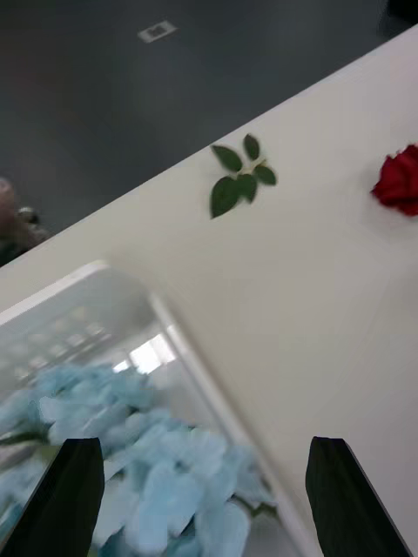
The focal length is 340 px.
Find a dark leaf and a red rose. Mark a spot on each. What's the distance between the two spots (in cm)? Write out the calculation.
Dark leaf: pixel (230, 159), depth ≈ 54.6 cm
Red rose: pixel (398, 183), depth ≈ 45.9 cm
Difference across the image ≈ 23.0 cm
Depth difference = 54.6 − 45.9 = 8.7 cm
Straight-line distance = √(difference across the image² + depth difference²) = √(23.0² + 8.7²) = 24.6 cm
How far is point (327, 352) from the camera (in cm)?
41.2
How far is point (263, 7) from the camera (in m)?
2.35
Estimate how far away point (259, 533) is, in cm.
33.6
